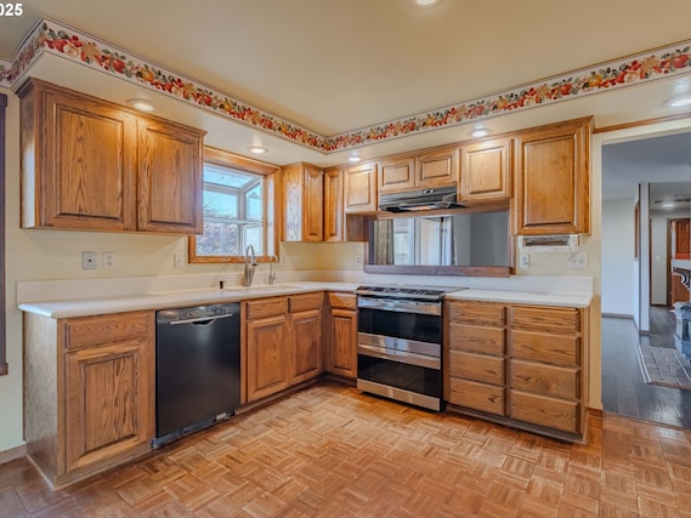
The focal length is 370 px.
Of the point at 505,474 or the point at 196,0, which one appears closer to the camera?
the point at 196,0

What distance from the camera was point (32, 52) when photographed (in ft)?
6.20

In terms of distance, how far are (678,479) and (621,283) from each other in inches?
236

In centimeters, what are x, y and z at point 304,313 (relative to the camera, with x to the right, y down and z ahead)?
(-36, 48, 324)

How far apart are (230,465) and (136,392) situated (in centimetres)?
69

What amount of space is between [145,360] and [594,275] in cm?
313

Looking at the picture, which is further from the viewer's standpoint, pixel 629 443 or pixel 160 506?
pixel 629 443

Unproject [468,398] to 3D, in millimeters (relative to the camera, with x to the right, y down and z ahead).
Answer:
(905, 1028, 2666)

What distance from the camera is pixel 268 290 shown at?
3094mm

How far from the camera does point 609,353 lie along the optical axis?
4395 mm

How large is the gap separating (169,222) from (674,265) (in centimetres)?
548

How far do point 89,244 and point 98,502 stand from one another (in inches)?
60.5

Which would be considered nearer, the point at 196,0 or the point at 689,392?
the point at 196,0

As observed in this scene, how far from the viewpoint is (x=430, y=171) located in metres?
3.18

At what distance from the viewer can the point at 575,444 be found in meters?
2.28

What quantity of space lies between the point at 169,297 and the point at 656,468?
3.08 metres

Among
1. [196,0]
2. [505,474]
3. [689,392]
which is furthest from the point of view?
[689,392]

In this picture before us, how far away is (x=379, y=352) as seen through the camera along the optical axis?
10.1 feet

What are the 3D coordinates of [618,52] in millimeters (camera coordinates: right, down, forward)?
(1520, -1147, 1990)

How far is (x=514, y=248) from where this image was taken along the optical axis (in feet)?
9.85

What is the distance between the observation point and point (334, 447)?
230 centimetres

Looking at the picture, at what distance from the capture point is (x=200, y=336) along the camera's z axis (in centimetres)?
246

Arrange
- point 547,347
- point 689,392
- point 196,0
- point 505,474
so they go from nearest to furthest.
point 196,0
point 505,474
point 547,347
point 689,392
